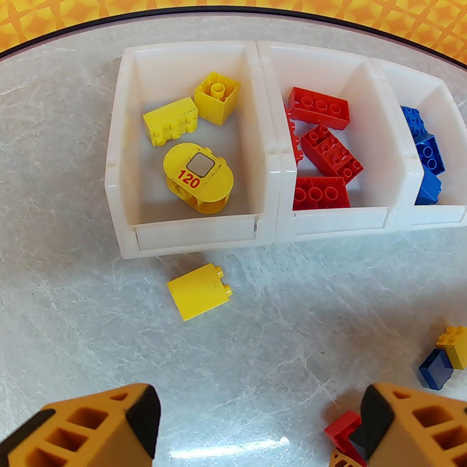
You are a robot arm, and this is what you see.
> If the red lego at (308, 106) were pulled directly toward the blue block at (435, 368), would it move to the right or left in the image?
Right
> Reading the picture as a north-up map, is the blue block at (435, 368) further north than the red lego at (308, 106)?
No
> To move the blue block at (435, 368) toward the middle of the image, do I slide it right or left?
Left
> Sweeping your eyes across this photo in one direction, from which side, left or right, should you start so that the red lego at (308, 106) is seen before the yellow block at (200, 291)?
Right
